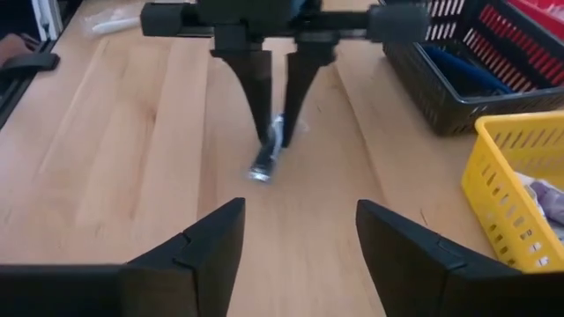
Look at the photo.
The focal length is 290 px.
(1) What's the z-distance of the point at (x=456, y=118) from the camera, in cm?
Solution: About 21.0 cm.
(2) What depth does the camera see the point at (x=79, y=18) at, in cm?
Solution: About 39.2 cm.
(3) Work out how far the point at (x=64, y=71) is from the camera's viewpoint. Use cm.
Solution: About 31.9 cm.
(4) Could you estimate how far the point at (x=37, y=128) is from the camera, in cm?
Solution: About 26.8 cm.
(5) How far away does the point at (x=474, y=244) sit from the point where this was shot, in cm?
Solution: About 18.7 cm.
(6) i need the depth for the point at (x=274, y=184)
Use cm.
Solution: About 22.1 cm.
(7) Roughly how far is the point at (x=474, y=244) from the point at (x=64, y=71) in the actual scene, in cm?
Solution: About 42.3 cm.
